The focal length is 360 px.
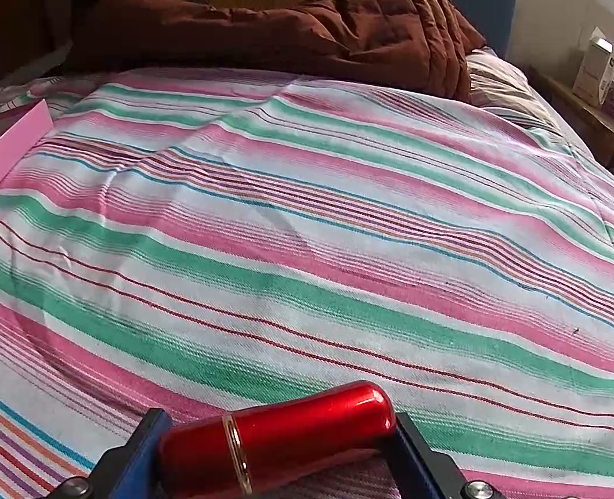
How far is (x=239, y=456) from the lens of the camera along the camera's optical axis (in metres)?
0.083

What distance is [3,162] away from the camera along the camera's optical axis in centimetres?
18.9

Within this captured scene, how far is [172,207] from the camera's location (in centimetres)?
18.2

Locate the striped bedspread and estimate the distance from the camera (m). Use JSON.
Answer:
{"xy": [280, 241], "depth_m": 0.174}

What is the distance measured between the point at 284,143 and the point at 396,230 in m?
0.104

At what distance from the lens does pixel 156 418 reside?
9.3 cm

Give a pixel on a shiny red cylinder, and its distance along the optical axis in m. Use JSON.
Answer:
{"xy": [280, 444], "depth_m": 0.087}

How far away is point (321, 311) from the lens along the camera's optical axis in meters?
0.146

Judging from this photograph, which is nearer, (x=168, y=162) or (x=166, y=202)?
(x=166, y=202)

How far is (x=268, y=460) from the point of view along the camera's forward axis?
84 mm

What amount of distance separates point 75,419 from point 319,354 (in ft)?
0.314

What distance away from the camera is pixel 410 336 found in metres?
0.143

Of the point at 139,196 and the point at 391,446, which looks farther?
the point at 139,196

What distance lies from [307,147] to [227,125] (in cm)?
6.2

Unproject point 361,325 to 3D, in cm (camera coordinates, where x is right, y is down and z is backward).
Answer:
(2.3, 3.1, -14.4)

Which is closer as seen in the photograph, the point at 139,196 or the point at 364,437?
the point at 364,437

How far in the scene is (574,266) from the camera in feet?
0.656

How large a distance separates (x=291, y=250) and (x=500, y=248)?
0.125 meters

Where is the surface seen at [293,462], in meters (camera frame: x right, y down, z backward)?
(-0.003, 0.058, -0.086)
